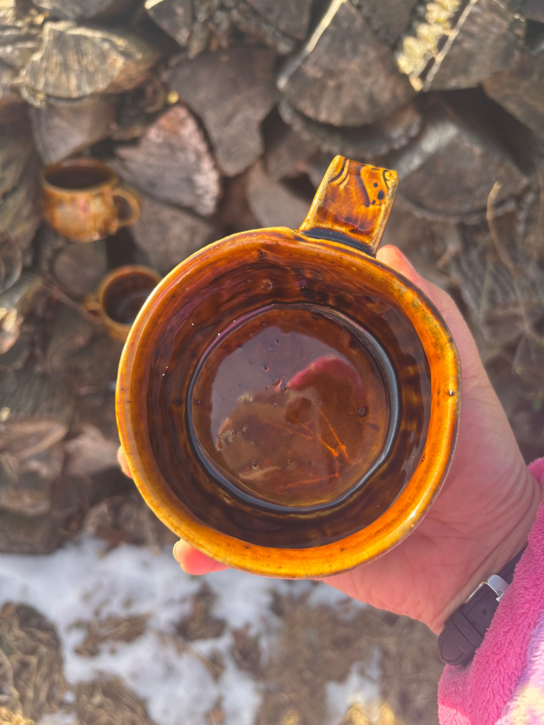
Who's farther from the camera here, the wristwatch @ x=474, y=617 or the mug rim @ x=350, y=543? Answer in a sentence. Answer: Out of the wristwatch @ x=474, y=617 and the mug rim @ x=350, y=543, the one further from the camera is the wristwatch.
How far is the watch buckle @ x=493, y=585 from where the picture was taken? Answer in a sentence. Answer: From where the picture was taken, the watch buckle @ x=493, y=585 is about 18 cm away.
Does the mug rim @ x=350, y=543 measure less than 6.8 cm from side to side? Write 1 for yes and 0 for no. Answer: 0
From the mug rim @ x=350, y=543, how far is the watch buckle @ x=493, y=585? Answer in a sentence. Answer: Going straight from the mug rim @ x=350, y=543 to the watch buckle @ x=493, y=585 covers 6 cm.
